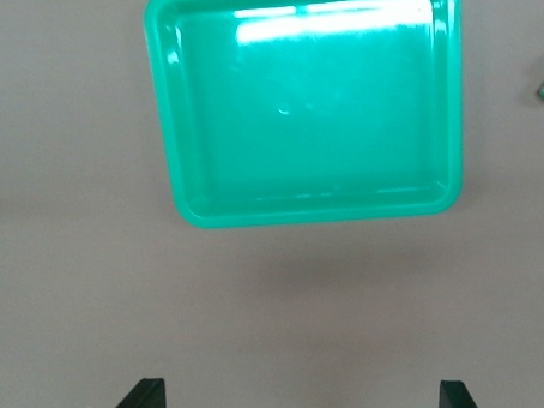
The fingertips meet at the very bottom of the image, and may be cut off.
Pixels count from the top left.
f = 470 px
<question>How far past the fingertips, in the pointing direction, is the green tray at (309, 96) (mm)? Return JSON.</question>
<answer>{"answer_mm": 382}</answer>
